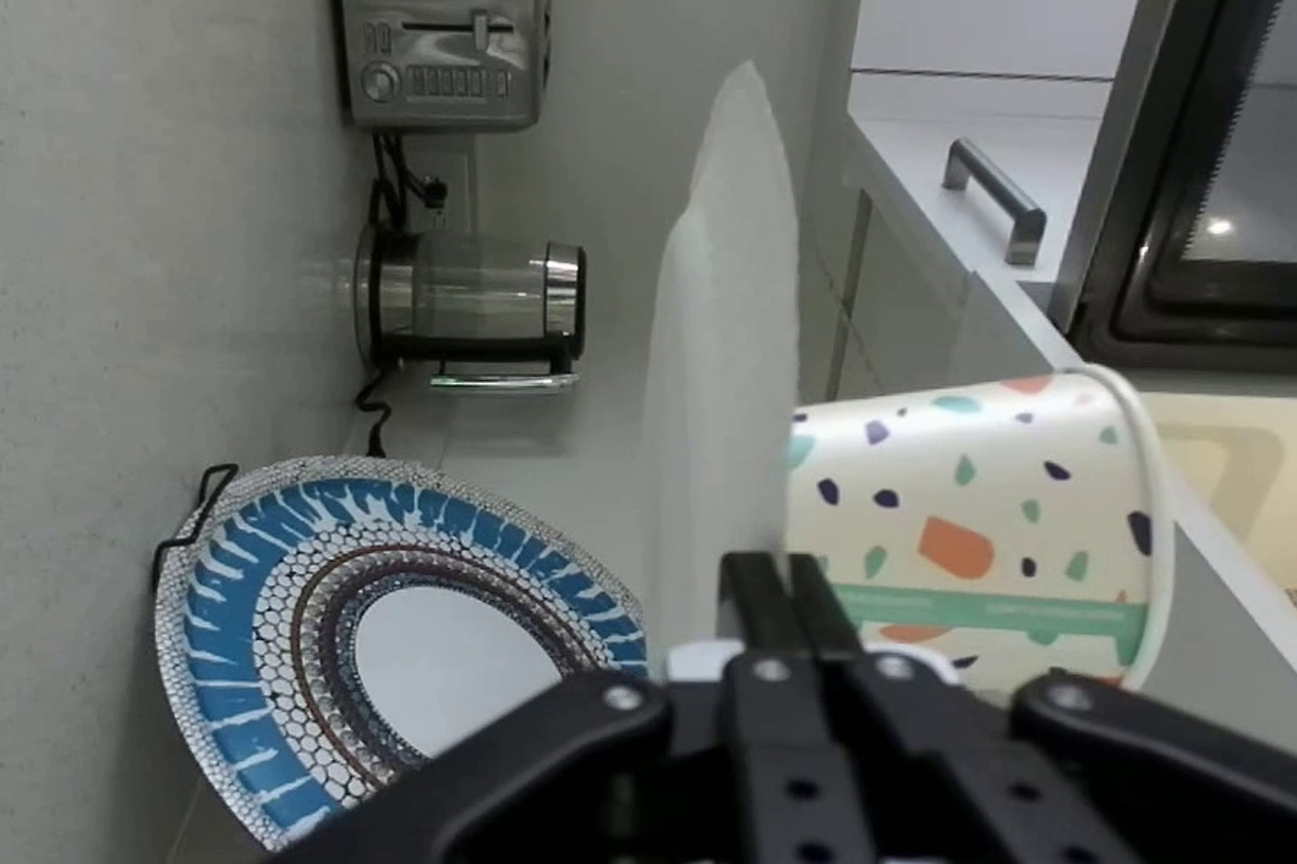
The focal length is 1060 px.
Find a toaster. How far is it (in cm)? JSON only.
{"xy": [442, 29], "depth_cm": 98.3}
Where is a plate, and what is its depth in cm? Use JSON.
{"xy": [379, 607], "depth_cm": 73.4}
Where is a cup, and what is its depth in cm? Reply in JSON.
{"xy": [975, 491], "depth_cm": 20.3}
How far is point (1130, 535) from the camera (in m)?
0.196
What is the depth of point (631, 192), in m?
1.348
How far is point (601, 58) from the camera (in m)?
1.265
